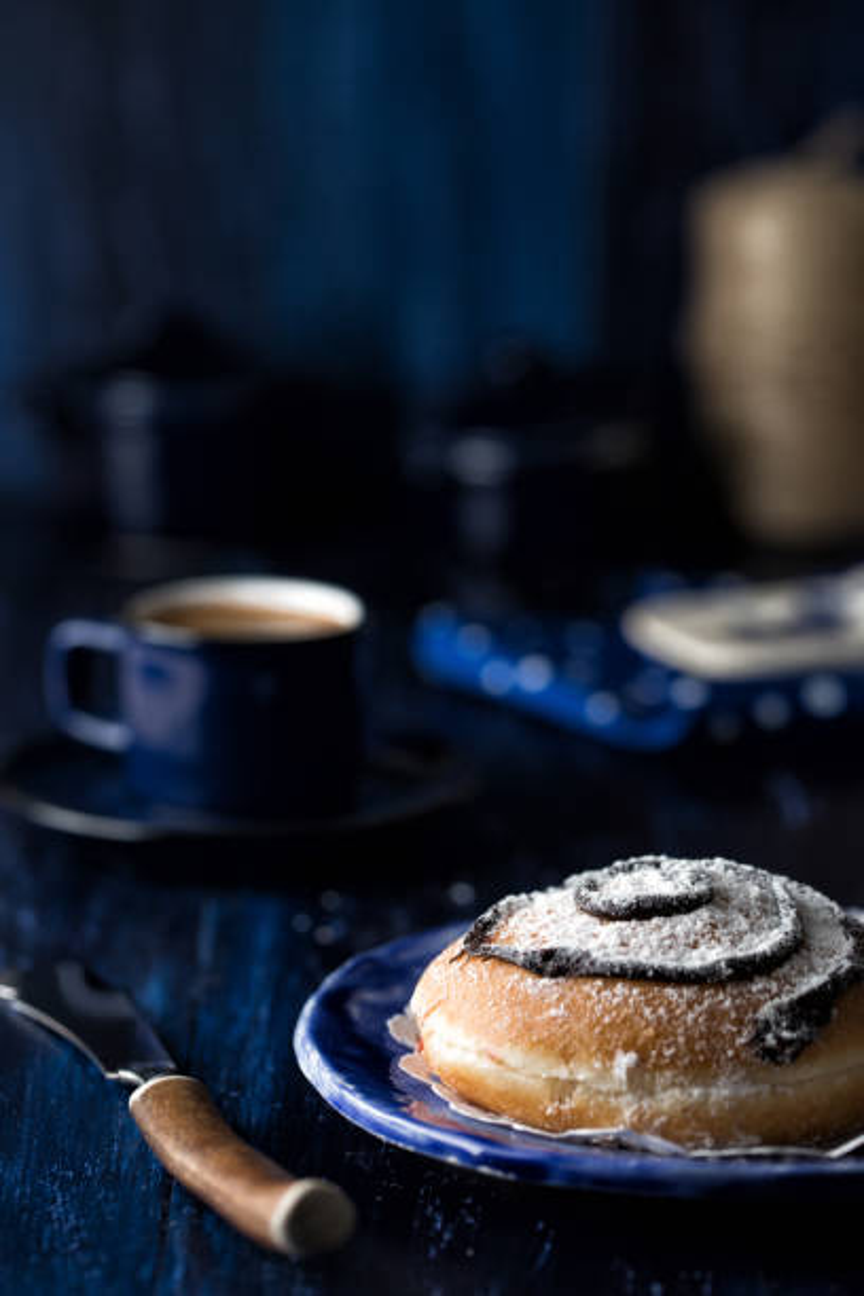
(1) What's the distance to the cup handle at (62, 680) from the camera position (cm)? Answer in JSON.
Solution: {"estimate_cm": 87.9}
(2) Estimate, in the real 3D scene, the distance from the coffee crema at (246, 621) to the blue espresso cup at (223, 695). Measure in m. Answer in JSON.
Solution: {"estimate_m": 0.074}
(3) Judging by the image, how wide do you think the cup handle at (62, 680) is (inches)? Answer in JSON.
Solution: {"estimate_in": 0.9}
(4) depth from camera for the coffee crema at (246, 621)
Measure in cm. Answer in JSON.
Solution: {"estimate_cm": 88.3}
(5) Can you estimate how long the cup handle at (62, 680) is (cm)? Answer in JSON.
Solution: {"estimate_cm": 3.6}
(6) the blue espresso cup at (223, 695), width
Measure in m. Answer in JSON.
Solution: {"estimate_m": 0.064}
